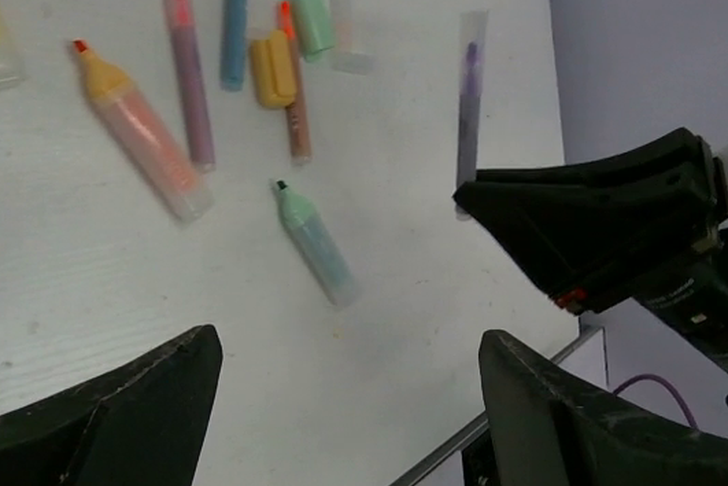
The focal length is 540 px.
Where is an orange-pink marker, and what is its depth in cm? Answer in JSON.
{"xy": [117, 98], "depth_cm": 26.8}
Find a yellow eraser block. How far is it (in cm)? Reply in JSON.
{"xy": [272, 54], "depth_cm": 33.4}
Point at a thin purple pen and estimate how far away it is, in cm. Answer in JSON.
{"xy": [183, 54], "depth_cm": 30.0}
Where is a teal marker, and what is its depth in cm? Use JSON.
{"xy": [299, 214], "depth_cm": 35.8}
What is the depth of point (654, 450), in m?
0.064
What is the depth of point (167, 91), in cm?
30.1
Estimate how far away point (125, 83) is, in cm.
27.1
